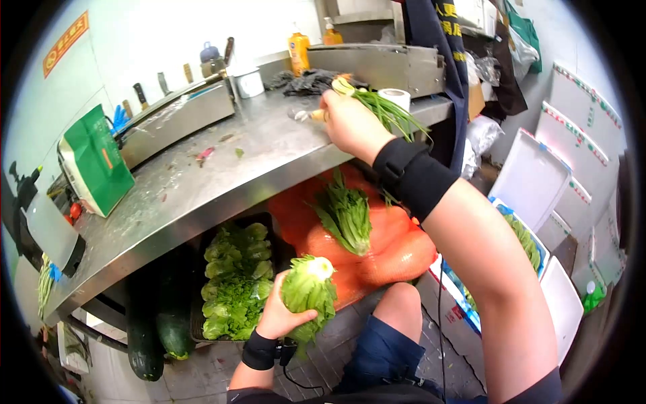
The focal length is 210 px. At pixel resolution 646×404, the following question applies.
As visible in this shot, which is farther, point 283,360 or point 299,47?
point 299,47

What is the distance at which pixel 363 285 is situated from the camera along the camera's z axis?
23.82 inches

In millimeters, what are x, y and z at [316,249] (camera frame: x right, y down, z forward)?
(0, 138, 599)

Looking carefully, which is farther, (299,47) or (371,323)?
(299,47)

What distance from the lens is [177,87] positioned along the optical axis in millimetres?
680

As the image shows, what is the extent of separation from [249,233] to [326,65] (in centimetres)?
76.6

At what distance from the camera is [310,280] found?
1.042 ft

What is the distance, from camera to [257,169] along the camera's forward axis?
315 mm

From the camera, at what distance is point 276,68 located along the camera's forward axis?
0.720 m

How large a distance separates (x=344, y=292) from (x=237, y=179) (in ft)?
1.608

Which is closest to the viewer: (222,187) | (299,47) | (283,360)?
(222,187)

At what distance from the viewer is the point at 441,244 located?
18.7cm

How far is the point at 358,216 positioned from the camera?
1.836 feet

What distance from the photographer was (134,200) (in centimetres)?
34.0

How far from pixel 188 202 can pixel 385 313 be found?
19.21 inches

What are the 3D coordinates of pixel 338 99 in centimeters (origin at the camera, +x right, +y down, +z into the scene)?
(3.3, -15.4, 28.1)

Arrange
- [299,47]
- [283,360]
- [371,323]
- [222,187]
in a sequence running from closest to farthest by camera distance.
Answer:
[222,187] → [283,360] → [371,323] → [299,47]

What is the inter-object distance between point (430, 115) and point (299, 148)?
1.121 ft

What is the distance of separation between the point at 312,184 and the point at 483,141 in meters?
0.912

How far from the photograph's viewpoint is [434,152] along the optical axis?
64.3 centimetres

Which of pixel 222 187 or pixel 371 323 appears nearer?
pixel 222 187

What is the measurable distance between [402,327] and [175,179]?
0.609 metres

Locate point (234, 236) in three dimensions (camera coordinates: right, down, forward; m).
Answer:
(-0.365, 0.151, 0.860)
